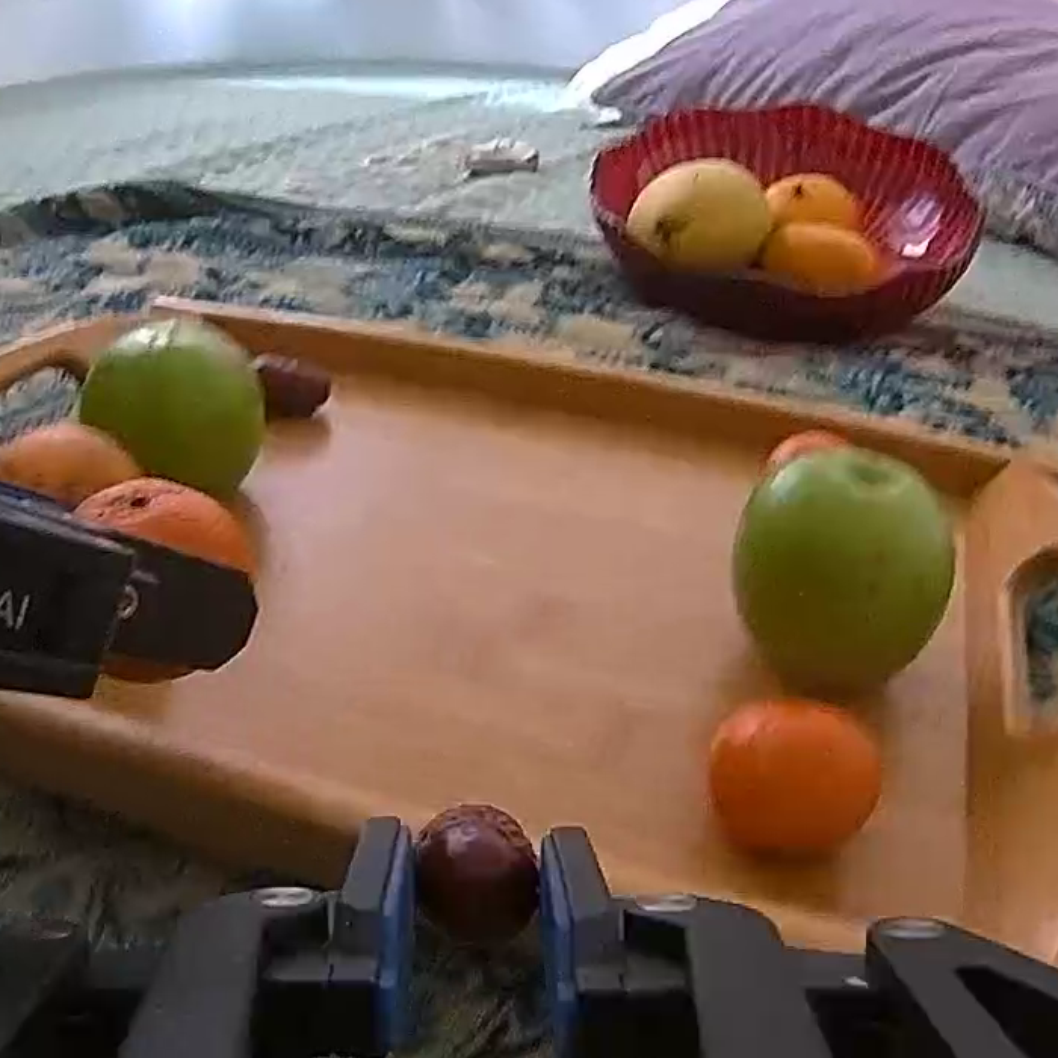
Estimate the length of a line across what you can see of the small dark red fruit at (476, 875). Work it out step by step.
Real size ≈ 1.7 cm
Opposite edges: (474, 804), (478, 946)
Size in pixels = √((478 - 474)² + (946 - 804)²) = 142 px
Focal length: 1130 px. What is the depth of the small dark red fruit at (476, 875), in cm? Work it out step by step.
Distance from the camera = focal length × real size / size in pixels = 1130 × 1.7 / 142 = 13.5 cm
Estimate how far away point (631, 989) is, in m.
0.092
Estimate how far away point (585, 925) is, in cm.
10.2
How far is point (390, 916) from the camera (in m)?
0.100
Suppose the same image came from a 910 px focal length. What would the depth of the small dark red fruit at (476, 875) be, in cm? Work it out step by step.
Distance from the camera = focal length × real size / size in pixels = 910 × 1.7 / 142 = 10.9 cm
